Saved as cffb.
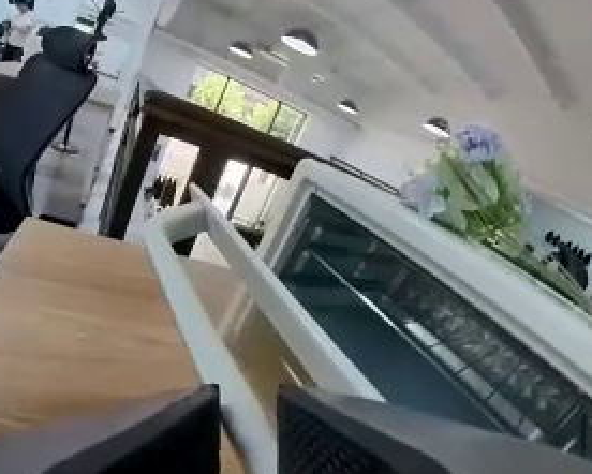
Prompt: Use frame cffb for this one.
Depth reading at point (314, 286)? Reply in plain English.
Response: The depth at point (314, 286) is 37.5 cm.

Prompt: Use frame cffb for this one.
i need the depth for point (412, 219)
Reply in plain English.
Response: The distance from the camera to point (412, 219) is 24.0 cm.

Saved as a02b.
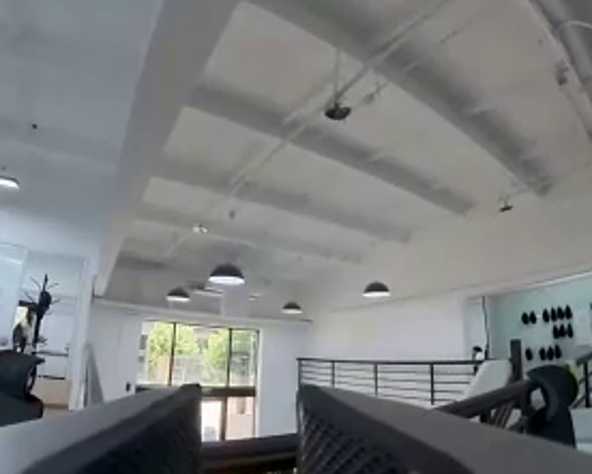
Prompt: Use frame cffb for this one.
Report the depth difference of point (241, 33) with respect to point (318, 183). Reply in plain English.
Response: Point (241, 33) is more remote from the camera than point (318, 183) by 569.2 cm.

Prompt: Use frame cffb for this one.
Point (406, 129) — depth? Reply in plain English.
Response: The camera is separated from point (406, 129) by 672.6 cm.

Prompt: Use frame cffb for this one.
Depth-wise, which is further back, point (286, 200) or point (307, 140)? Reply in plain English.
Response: Comparing point (307, 140) and point (286, 200), the more distant object is point (307, 140).

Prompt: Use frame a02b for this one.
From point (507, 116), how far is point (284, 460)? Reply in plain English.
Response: From point (507, 116) to point (284, 460) it is 421.8 cm.

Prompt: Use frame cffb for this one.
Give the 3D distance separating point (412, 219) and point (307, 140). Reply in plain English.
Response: The direct distance between point (412, 219) and point (307, 140) works out to 743.2 cm.

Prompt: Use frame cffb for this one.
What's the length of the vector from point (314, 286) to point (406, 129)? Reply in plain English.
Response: distance from point (314, 286) to point (406, 129) is roughly 717.6 cm

